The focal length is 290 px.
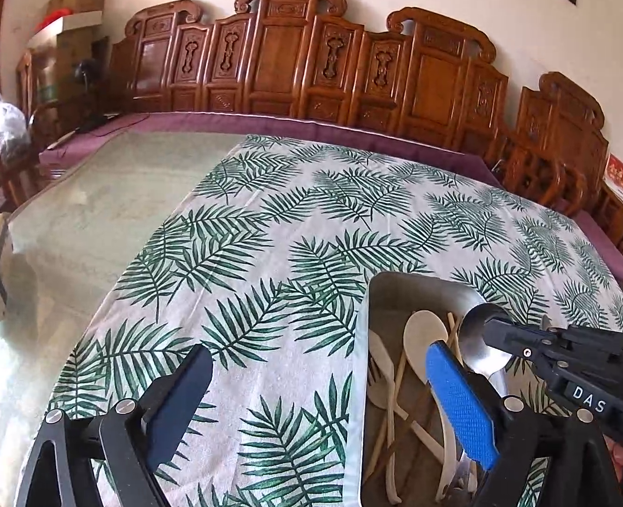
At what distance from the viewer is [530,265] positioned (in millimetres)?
388

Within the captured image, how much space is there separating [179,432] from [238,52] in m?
1.45

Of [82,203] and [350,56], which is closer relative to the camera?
[82,203]

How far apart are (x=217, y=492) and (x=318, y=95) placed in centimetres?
132.2

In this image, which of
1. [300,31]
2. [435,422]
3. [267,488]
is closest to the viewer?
[267,488]

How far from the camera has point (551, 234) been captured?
49.6cm

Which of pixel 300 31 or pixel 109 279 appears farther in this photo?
pixel 300 31

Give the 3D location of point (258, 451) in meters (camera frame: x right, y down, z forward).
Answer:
(-0.040, 0.144, 0.172)

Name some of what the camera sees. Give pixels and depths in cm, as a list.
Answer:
- shiny silver metal spoon [483,349]: 17.7 cm
- white plastic rice spoon [422,332]: 23.5 cm

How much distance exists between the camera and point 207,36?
1.04m

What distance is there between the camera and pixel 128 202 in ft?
1.29

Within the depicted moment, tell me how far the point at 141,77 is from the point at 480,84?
5.619ft

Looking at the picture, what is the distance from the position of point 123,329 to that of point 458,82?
1.42 meters

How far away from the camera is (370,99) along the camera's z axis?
111.2cm

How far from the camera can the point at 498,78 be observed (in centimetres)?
94.1

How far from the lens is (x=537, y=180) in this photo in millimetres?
737

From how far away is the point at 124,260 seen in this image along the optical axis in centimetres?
29.8

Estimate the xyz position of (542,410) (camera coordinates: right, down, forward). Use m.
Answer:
(0.247, 0.165, 0.197)
